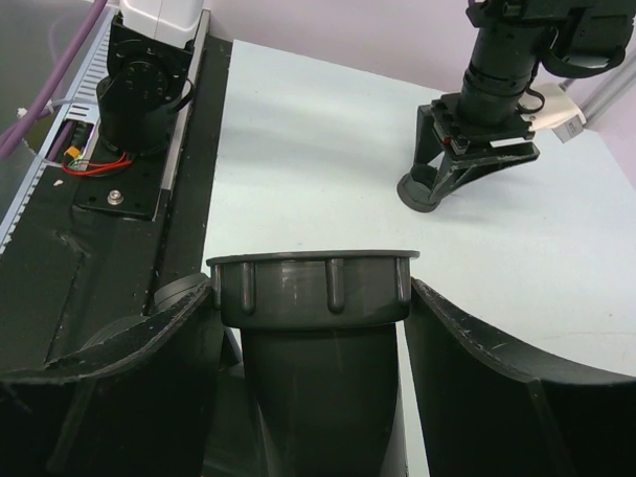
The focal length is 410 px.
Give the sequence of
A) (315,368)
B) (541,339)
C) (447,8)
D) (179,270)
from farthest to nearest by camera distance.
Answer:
(447,8) → (541,339) → (179,270) → (315,368)

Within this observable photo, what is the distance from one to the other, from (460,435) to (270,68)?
1.967ft

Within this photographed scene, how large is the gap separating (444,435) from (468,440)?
16mm

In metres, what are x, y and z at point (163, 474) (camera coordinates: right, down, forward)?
(-0.033, 0.051, 0.087)

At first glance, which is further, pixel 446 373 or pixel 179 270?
pixel 179 270

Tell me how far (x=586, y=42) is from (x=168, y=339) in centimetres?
41.1

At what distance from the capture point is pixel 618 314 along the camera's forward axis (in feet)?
1.672

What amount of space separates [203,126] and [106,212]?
17.3 cm

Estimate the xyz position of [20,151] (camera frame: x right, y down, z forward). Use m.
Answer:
(-0.291, -0.085, 0.396)

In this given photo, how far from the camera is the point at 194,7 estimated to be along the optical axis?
1.049 ft

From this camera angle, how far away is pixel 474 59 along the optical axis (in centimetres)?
38.2

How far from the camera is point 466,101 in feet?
1.350

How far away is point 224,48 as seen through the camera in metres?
0.604

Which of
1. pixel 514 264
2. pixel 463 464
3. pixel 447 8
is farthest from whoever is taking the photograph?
pixel 447 8

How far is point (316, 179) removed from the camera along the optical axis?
49.6cm

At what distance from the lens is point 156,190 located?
409 millimetres

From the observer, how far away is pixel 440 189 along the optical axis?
475mm

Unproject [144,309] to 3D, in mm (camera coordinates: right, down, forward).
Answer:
(-147, 60, 344)

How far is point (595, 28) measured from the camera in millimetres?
340

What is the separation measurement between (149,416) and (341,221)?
1.307 feet

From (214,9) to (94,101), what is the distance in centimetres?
27.2

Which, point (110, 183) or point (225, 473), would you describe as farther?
point (110, 183)

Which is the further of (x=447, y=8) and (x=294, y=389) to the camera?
(x=447, y=8)
